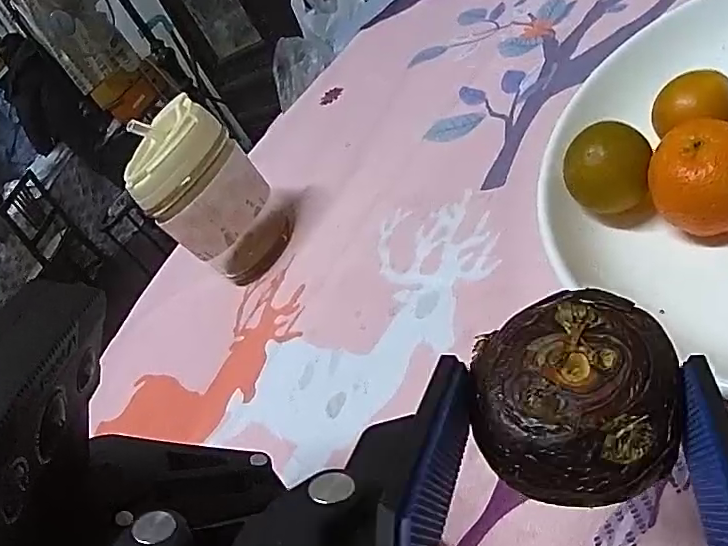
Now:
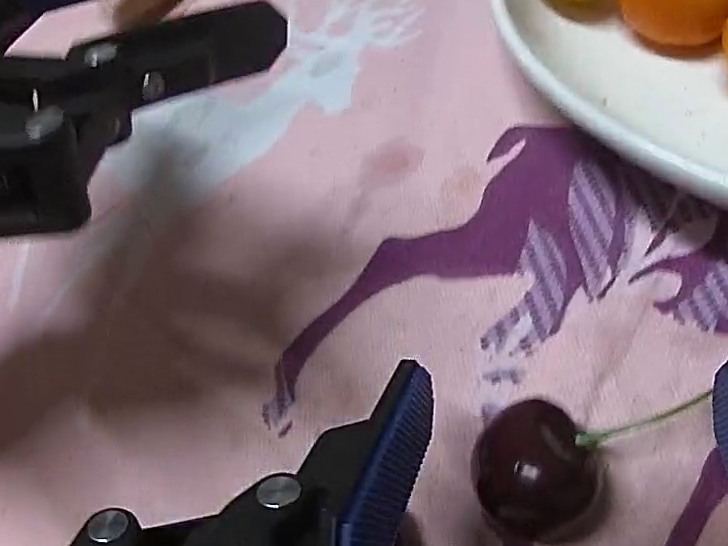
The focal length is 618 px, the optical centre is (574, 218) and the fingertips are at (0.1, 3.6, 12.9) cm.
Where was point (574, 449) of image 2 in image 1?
out of view
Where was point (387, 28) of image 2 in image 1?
[471, 260]
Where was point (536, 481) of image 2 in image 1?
out of view
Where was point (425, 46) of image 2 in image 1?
[506, 274]
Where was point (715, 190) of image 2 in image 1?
out of view
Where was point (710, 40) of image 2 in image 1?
out of view
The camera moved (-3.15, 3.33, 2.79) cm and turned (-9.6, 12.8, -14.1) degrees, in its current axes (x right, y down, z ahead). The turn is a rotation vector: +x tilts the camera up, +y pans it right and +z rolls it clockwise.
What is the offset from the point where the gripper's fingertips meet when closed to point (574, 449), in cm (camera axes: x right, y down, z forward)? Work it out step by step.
Match in image 1: out of view, so can't triangulate
Depth by eye ≈ 12.0 cm
Right of the camera ≈ 0.0 cm
Down from the camera ≈ 4.7 cm
Offset = (right, down, depth) - fingertips = (0.0, 4.7, 12.0) - (0.1, 3.6, 12.9) = (-0.1, 1.1, -0.9) cm
Between the fingers? yes
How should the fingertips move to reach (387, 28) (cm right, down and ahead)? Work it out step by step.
Match in image 1: (471, 260)
Lens distortion: too large to triangulate
Depth by eye ≈ 25.1 cm
Right of the camera ≈ -8.2 cm
Down from the camera ≈ -8.2 cm
Offset = (right, down, depth) - fingertips = (-8.2, -8.2, 25.1) - (0.1, 3.6, 12.9) = (-8.3, -11.8, 12.2) cm
Between the fingers? no
